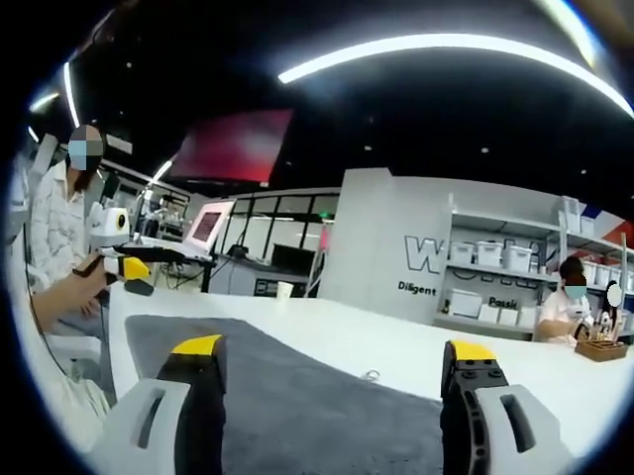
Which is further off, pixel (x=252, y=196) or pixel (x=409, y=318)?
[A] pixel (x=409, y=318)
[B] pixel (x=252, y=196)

[B]

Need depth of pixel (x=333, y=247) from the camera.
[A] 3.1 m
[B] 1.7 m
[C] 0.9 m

[A]

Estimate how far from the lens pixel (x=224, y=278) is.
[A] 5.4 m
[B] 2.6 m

[B]

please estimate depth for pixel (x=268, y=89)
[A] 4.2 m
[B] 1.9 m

[B]

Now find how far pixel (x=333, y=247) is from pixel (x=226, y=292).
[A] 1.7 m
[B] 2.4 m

[A]

